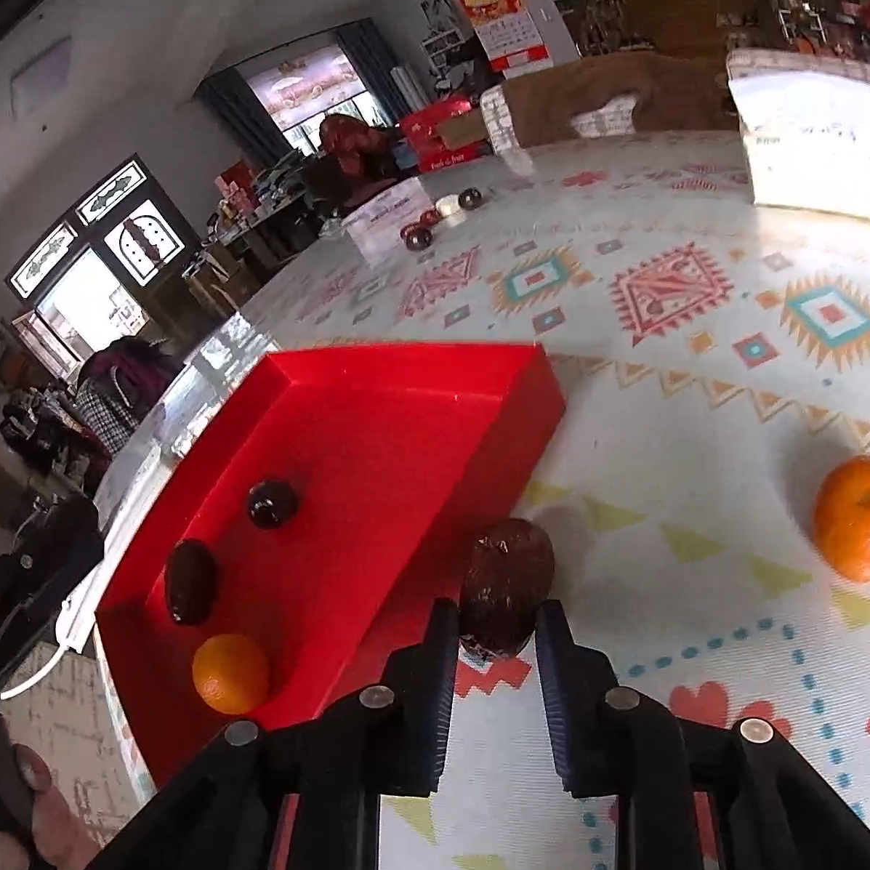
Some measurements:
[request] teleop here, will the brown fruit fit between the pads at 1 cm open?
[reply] No
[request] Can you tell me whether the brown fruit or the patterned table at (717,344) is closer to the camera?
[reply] brown fruit
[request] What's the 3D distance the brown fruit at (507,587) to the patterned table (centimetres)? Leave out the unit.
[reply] 14.9
